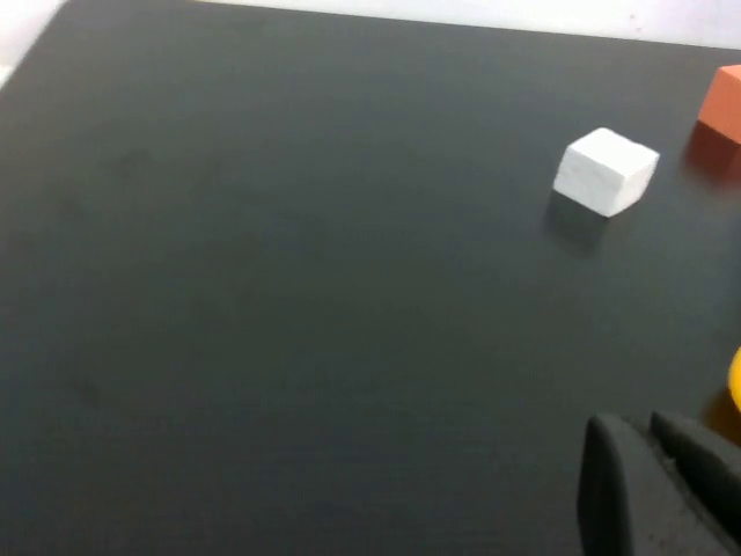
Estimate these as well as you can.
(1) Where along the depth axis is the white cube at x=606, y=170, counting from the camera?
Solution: 36.0 centimetres.
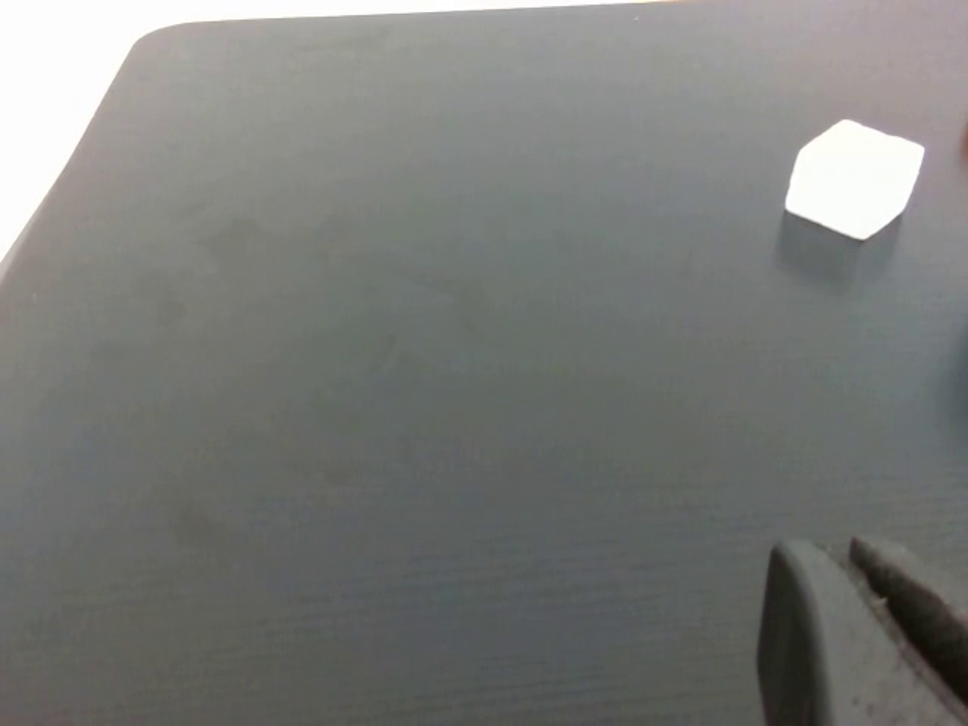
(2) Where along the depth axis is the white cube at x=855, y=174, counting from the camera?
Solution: 35.0 centimetres.
